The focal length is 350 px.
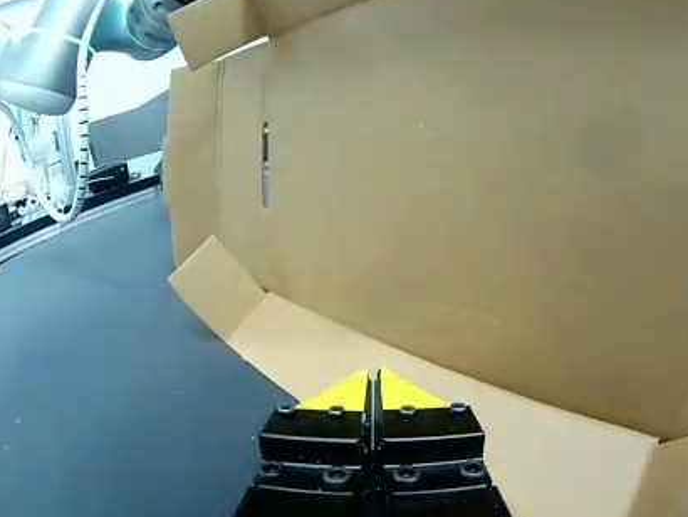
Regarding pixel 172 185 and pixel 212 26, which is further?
pixel 172 185

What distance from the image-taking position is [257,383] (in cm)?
14.1

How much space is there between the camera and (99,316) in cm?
20.4

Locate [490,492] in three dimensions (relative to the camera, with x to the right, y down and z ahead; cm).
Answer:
(3.0, 5.1, 5.9)

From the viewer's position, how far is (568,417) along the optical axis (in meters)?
0.09

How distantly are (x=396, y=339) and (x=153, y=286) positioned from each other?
19.2cm

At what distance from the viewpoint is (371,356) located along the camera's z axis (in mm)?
144

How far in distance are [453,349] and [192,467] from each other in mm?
110

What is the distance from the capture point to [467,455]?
0.244 ft

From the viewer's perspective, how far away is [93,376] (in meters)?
0.14

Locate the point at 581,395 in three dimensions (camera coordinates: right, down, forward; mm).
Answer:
(82, 49, 96)

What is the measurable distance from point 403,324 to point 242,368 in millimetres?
75

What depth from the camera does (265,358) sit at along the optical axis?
0.16 m

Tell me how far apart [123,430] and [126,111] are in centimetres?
315.5

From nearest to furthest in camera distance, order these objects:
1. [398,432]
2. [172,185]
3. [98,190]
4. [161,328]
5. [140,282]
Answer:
[398,432], [161,328], [172,185], [140,282], [98,190]

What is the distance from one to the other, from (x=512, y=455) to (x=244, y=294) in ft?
0.52

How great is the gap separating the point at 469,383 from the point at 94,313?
0.802 feet

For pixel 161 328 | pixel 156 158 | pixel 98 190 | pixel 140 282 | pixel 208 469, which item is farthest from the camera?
pixel 156 158

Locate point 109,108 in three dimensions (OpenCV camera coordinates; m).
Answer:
(-2.033, -1.242, 2.329)

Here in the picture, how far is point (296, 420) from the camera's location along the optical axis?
85mm

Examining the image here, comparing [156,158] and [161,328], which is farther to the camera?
[156,158]

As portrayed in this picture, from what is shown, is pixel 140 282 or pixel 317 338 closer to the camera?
pixel 317 338

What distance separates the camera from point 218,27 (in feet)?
0.52
